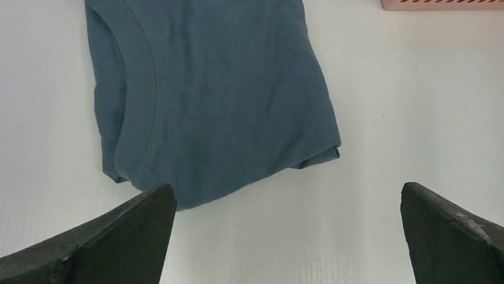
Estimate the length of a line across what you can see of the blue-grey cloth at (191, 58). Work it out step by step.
Actual size ≈ 19.5 cm
Edge pixels: (94, 72), (309, 42)
Apparent size = sqrt((309 - 94)^2 + (72 - 42)^2) = 217 px
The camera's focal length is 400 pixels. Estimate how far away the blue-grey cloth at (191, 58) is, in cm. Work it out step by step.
Distance = focal length * actual size / apparent size = 400 * 19.5 / 217 = 35.9 cm
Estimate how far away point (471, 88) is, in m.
0.45
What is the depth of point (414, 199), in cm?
13.0
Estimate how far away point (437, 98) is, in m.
0.44
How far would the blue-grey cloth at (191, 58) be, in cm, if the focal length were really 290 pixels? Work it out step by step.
Distance = focal length * actual size / apparent size = 290 * 19.5 / 217 = 26.1 cm
